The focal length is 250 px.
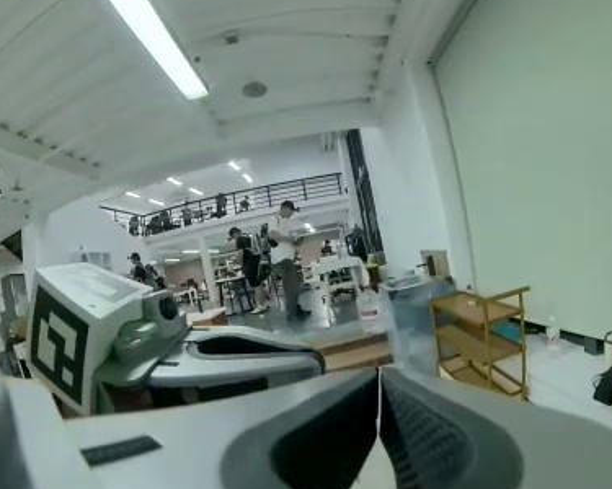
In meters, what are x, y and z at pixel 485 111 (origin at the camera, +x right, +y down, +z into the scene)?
(1.112, -0.909, 1.219)

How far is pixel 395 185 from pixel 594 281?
7.939 feet

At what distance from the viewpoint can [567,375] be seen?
0.64m

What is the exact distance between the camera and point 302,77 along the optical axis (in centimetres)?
244.0

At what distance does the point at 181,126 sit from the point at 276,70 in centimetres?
134.1

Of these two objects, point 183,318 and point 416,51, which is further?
point 416,51

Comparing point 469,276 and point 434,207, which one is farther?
point 434,207

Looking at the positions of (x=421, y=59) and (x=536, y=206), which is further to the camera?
(x=421, y=59)

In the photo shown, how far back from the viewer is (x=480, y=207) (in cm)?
149.2

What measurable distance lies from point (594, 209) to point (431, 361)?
1550 mm

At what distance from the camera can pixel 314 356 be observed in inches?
6.31

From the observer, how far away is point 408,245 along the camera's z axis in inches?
109.38

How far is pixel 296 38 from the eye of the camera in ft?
6.16

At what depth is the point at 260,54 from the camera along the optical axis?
6.674 ft

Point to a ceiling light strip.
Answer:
(154, 31)

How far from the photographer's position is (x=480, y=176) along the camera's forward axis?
1.42 m

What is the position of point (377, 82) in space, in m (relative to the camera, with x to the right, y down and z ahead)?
(0.731, -1.909, 2.506)

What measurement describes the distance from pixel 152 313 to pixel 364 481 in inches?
57.65
